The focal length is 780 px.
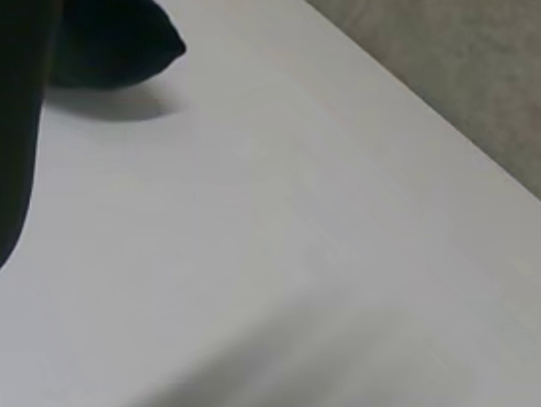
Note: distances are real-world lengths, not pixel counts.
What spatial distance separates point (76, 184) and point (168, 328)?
0.307 ft

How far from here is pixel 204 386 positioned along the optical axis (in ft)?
1.12

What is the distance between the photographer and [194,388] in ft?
1.11

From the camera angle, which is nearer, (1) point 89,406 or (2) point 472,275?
(1) point 89,406

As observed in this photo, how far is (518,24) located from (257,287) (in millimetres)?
402

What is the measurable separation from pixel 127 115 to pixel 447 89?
0.36 metres

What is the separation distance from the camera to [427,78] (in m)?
0.73

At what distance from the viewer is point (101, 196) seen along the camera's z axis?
1.334 ft

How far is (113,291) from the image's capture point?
0.36 meters

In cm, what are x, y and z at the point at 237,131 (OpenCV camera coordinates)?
(-2.0, -4.7, 52.2)

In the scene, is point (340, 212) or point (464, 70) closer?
point (340, 212)

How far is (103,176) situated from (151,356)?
11.7 cm

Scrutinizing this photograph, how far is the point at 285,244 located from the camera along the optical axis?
455 millimetres

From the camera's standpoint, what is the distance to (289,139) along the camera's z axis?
21.62 inches

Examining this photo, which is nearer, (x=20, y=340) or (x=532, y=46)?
(x=20, y=340)

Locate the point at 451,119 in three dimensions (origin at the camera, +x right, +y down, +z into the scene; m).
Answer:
(0.172, -0.080, 0.728)

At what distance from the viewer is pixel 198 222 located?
0.43 metres

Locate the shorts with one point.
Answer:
[113,38]
